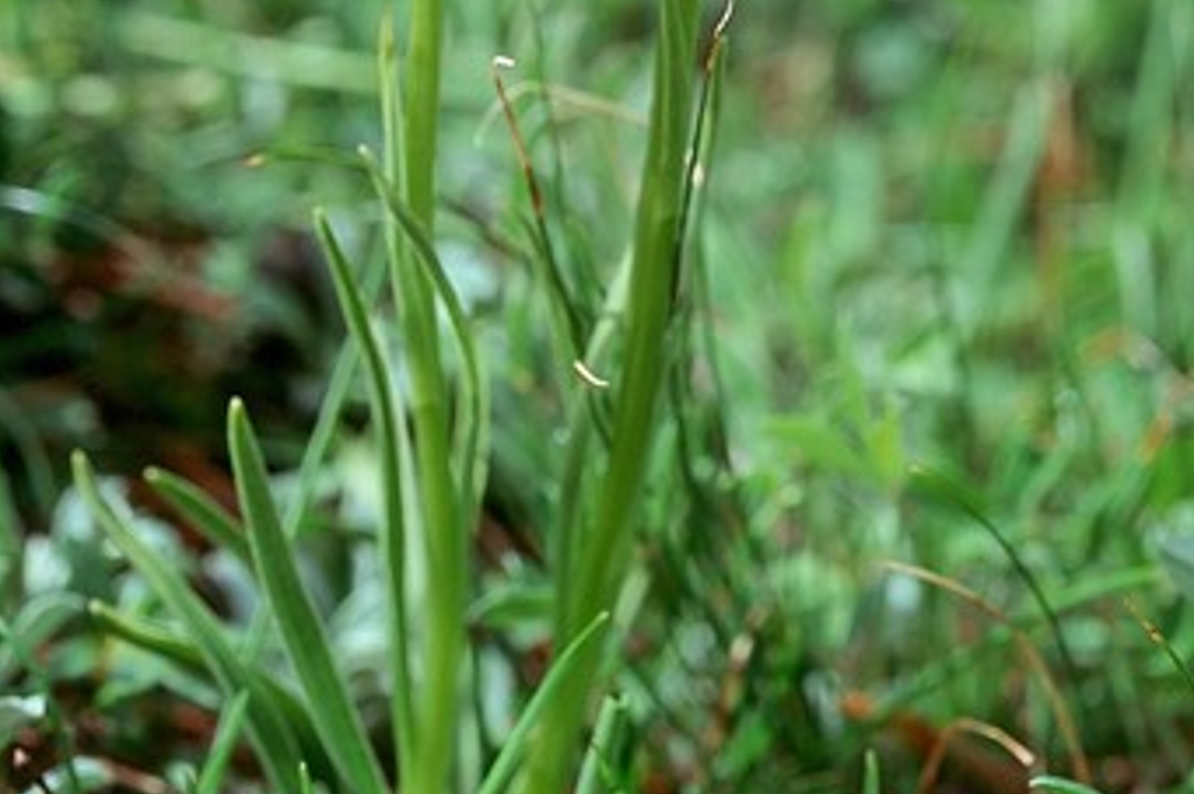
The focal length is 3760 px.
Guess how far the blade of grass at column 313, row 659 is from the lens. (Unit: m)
0.35
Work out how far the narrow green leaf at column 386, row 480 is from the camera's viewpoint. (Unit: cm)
36
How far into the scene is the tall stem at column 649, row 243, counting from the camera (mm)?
342
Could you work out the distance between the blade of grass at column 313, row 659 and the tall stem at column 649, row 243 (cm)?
5
